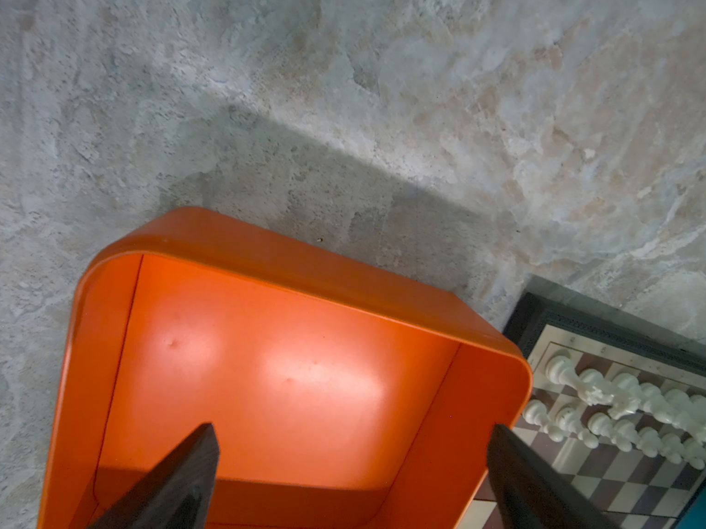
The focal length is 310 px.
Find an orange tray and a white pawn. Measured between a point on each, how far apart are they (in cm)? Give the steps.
Orange tray: at (353, 382), depth: about 19.0 cm
White pawn: at (568, 420), depth: about 21.4 cm
Difference in the image plane: about 15.1 cm
Depth difference = 21.4 - 19.0 = 2.4 cm
Total distance = sqrt(difference in the image plane^2 + depth difference^2) = sqrt(15.1^2 + 2.4^2) = 15.3 cm
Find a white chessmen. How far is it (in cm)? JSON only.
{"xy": [602, 426], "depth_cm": 22.4}
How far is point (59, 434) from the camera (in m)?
0.104
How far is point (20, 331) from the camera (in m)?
0.146
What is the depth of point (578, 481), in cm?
25.0
